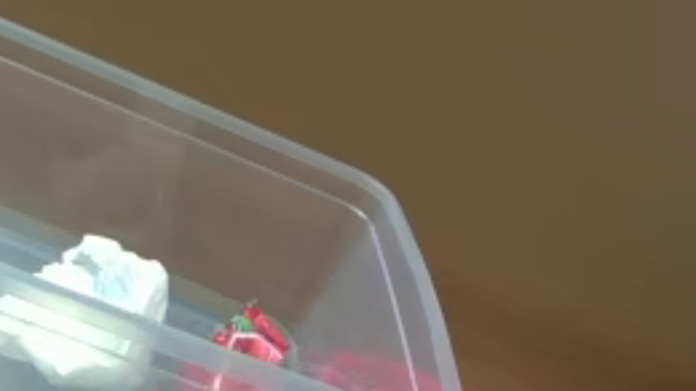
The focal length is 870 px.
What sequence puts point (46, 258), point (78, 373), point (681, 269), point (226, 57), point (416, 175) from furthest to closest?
point (681, 269) → point (416, 175) → point (226, 57) → point (46, 258) → point (78, 373)

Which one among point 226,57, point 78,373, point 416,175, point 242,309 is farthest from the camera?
point 416,175

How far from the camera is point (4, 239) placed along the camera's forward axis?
0.406 meters

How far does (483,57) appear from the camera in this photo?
0.605 metres

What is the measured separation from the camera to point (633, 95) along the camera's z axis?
24.74 inches

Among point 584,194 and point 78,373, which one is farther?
point 584,194

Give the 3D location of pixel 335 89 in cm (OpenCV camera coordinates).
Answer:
(-1.1, -7.1, 60.2)

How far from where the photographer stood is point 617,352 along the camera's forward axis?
26.83 inches

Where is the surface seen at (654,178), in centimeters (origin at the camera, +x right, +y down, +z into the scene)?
(21.1, -1.1, 65.6)

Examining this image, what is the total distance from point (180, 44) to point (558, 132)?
266 mm

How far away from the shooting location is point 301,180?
16.22 inches

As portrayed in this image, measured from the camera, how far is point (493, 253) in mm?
671

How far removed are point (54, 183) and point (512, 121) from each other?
336mm

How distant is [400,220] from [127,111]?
0.436 ft

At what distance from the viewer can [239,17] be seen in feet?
1.882

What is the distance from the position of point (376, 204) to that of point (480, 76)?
0.232 m

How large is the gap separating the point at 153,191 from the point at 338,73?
219mm

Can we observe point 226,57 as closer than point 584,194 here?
Yes

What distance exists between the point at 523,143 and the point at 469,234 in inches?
3.03

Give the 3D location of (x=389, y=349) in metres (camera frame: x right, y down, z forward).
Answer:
(0.014, 0.057, 0.326)

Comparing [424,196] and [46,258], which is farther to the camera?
[424,196]

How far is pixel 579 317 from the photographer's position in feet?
2.288

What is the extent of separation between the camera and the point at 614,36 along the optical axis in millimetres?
608
